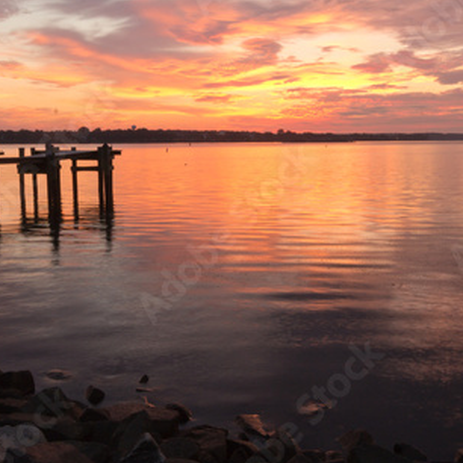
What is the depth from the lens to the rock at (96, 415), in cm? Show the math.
Edges: (80, 416), (109, 416)
True size across the view: about 36.8 cm
Apparent size = 109 - 80 = 29 px
Focal length: about 600 px
Distance from the camera = focal length * true size / apparent size = 600 * 36.8 / 29 = 761.4 cm
